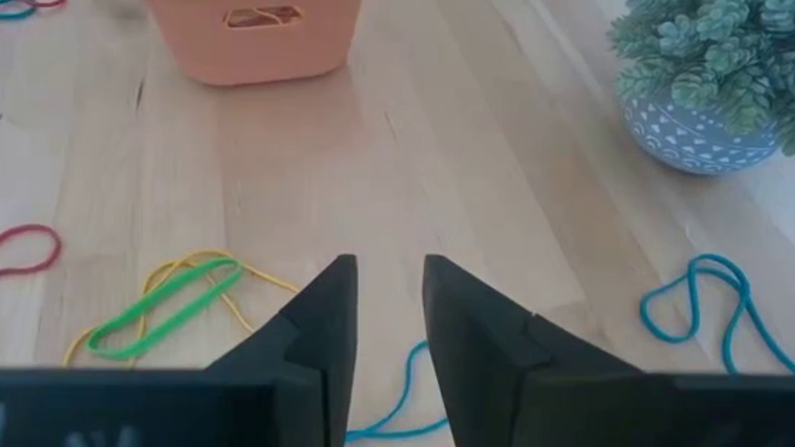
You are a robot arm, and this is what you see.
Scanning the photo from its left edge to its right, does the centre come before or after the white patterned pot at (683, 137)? Before.
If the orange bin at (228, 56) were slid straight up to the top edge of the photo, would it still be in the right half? No.
